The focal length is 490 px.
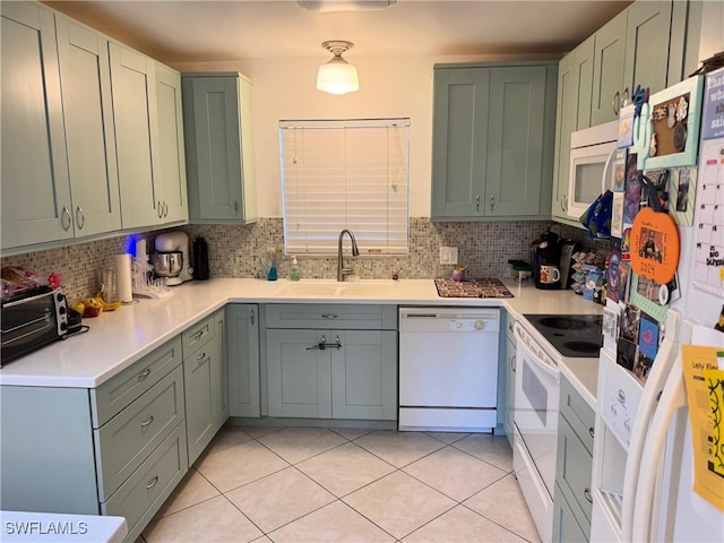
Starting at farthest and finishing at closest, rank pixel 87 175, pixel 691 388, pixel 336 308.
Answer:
pixel 336 308, pixel 87 175, pixel 691 388

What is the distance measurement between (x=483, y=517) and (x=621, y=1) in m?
2.58

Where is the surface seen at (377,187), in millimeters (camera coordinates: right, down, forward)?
(109, -603, 3512)

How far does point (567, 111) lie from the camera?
286 cm

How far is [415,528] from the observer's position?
7.54 feet

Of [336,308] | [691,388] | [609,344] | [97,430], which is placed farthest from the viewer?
[336,308]

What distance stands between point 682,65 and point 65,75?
2326 mm

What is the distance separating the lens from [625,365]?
3.61 feet

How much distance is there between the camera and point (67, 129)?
207 cm

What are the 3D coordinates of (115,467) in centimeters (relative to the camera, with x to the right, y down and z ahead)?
(-96, 76, 191)

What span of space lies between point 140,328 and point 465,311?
1.79 m

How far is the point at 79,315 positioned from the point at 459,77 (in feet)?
8.25

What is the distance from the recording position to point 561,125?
295cm

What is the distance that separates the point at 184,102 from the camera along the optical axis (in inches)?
127

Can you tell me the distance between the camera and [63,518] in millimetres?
1153

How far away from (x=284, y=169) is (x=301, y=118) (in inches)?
14.8

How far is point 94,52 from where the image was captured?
2256mm

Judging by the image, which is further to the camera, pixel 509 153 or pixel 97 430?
pixel 509 153

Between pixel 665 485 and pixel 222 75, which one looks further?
pixel 222 75

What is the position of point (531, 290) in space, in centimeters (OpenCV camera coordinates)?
(110, 12, 318)

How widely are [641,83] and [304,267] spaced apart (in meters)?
2.38

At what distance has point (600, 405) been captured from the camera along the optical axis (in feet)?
4.13
